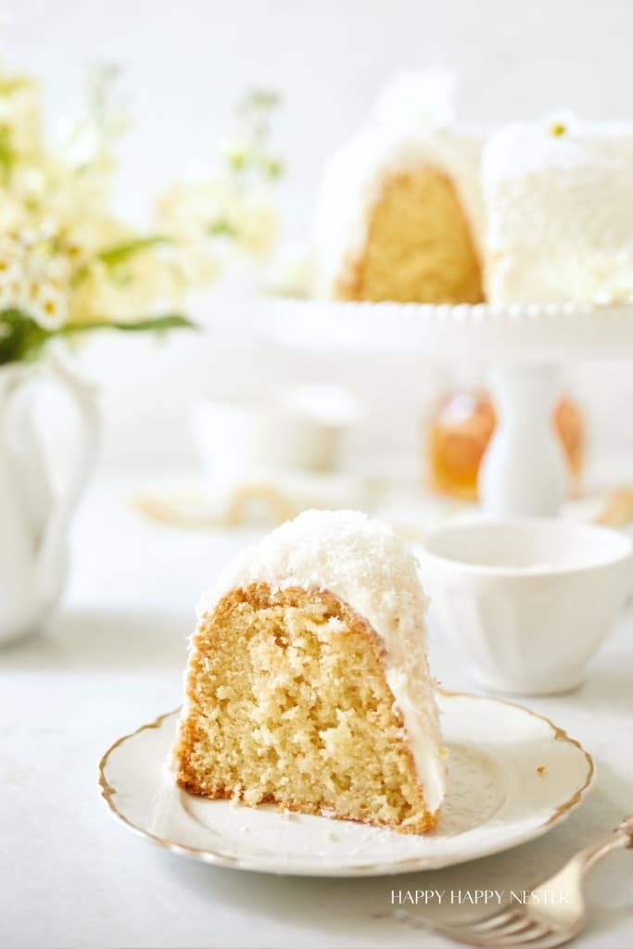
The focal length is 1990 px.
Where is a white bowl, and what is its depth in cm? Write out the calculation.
Pixel: (272, 433)
Endpoints: (196, 446), (353, 420)
Apparent size = sqrt((353 - 196)^2 + (446 - 420)^2) = 159 px
Physical size ≈ 9.7 cm
Distance = focal length * physical size / apparent size = 1990 * 9.7 / 159 = 121.4 cm
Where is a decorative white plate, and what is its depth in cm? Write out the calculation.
Pixel: (472, 826)
Endpoints: (119, 818), (589, 780)
Apparent size = sqrt((589 - 119)^2 + (818 - 780)^2) = 472 px
Physical size ≈ 16.9 cm
Distance = focal length * physical size / apparent size = 1990 * 16.9 / 472 = 71.3 cm
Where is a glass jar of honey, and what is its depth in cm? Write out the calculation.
Pixel: (474, 437)
Endpoints: (428, 445), (584, 432)
Apparent size = sqrt((584 - 428)^2 + (445 - 432)^2) = 157 px
Physical size ≈ 9.6 cm
Distance = focal length * physical size / apparent size = 1990 * 9.6 / 157 = 121.7 cm
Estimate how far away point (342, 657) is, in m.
0.715
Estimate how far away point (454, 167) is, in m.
0.994
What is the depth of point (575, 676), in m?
0.869
